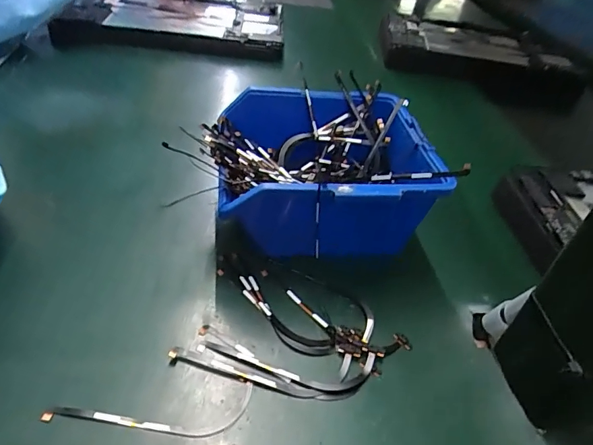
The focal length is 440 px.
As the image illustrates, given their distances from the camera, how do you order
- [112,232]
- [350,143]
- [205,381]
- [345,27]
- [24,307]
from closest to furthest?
[205,381], [24,307], [112,232], [350,143], [345,27]

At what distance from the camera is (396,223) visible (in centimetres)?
24.1

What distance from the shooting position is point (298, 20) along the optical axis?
0.693 meters

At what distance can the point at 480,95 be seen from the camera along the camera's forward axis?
581 millimetres

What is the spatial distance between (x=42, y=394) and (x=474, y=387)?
19.0 cm

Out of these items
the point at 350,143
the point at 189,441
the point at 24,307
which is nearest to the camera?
the point at 189,441

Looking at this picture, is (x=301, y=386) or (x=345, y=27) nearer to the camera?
(x=301, y=386)

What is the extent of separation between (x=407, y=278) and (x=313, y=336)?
0.071 metres

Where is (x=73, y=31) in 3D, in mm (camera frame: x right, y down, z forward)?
(-241, -206, 480)

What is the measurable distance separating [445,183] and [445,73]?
0.388 m

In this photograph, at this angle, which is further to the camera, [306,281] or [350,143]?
[350,143]

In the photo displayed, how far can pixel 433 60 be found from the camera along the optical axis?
54.2 centimetres

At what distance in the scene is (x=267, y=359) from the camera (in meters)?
0.210

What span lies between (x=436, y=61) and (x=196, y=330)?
1.532 ft

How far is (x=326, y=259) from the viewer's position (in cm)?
26.3

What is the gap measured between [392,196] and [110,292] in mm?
155

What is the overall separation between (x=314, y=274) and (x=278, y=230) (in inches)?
1.35

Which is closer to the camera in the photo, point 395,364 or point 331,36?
point 395,364

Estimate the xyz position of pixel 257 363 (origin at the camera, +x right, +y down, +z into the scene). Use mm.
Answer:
(-18, 66, 208)

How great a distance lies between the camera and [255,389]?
0.653 feet

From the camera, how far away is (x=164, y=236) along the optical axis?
26.7 cm

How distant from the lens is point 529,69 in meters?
0.544

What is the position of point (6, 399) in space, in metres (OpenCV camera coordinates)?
(-0.118, 0.072, 0.181)
